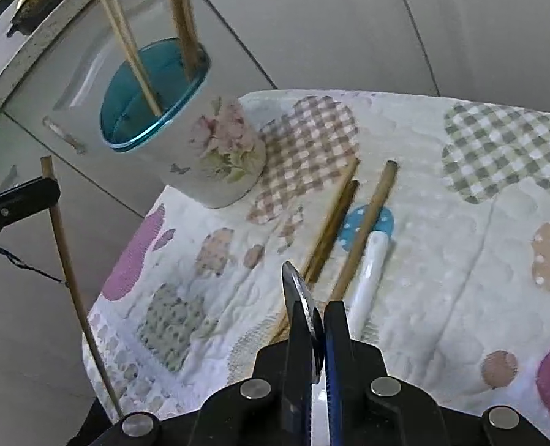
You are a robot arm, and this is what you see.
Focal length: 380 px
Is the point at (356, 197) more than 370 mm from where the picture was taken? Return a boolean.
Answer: False
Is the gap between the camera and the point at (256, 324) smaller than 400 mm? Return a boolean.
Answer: True
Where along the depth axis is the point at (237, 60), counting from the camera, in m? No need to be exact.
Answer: 0.86 m
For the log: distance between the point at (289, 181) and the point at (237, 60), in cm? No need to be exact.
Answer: 65 cm
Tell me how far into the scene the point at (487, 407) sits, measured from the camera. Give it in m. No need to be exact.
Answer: 0.16 m
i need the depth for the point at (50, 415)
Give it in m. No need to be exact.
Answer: 0.68 m
